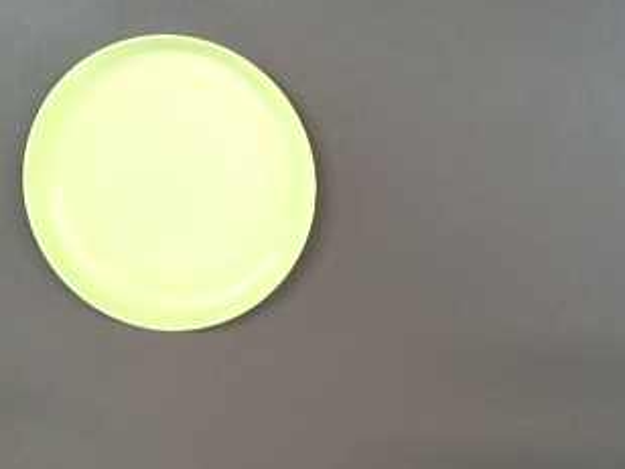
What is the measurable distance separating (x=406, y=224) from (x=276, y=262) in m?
0.089

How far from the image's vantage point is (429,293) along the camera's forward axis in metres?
0.528

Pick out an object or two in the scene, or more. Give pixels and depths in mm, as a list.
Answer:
- yellow plate (171, 208): 517 mm

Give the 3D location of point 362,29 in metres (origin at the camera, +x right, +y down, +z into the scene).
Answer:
(0.031, -0.127, 0.509)

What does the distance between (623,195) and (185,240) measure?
0.947ft

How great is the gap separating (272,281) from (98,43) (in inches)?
7.36

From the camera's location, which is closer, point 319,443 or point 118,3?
point 118,3

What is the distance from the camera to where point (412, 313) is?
530mm

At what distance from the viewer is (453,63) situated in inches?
20.16

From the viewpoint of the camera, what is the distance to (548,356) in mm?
534

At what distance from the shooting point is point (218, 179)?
51.5cm

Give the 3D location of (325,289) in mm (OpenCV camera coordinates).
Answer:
(9, 37, 528)

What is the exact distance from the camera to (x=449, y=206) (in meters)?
0.522

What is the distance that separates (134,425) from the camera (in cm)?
53.8

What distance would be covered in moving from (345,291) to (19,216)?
8.78 inches

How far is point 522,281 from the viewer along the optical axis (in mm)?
528

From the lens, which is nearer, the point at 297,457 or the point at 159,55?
the point at 159,55
